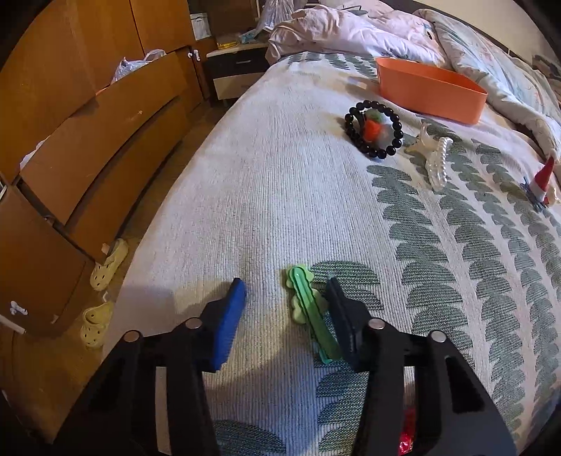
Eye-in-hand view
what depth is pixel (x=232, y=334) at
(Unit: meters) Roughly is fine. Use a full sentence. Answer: In camera coordinates, pixel (x=232, y=334) has a depth of 0.08 meters.
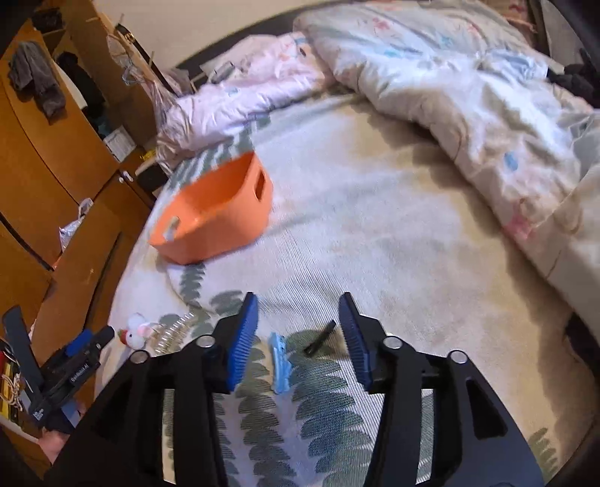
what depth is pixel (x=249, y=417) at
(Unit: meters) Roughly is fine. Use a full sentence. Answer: In camera coordinates, pixel (x=249, y=417) has a depth of 0.16 meters.
